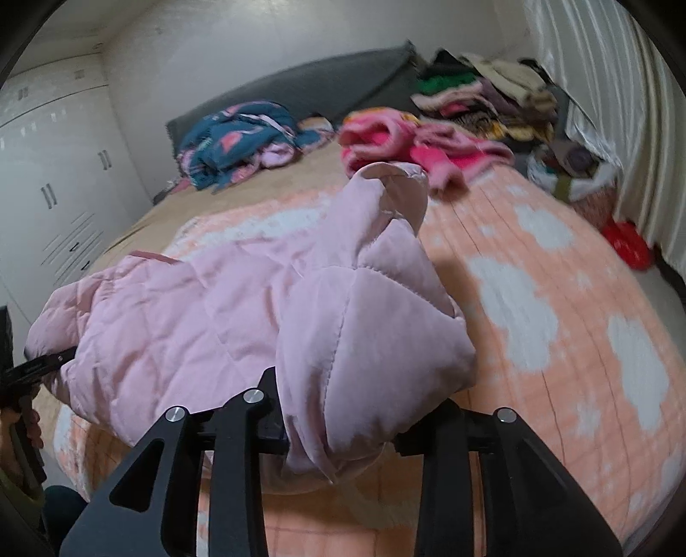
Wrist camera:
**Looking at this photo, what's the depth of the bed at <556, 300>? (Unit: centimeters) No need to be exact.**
Somewhere near 23 cm.

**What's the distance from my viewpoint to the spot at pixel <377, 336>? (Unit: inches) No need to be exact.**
It's 3 in away.

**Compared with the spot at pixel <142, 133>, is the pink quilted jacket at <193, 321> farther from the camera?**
no

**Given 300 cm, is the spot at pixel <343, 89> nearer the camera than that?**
yes

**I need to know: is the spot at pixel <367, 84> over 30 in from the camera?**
yes

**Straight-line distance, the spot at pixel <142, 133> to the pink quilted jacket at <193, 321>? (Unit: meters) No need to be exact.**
Around 3.02 m.

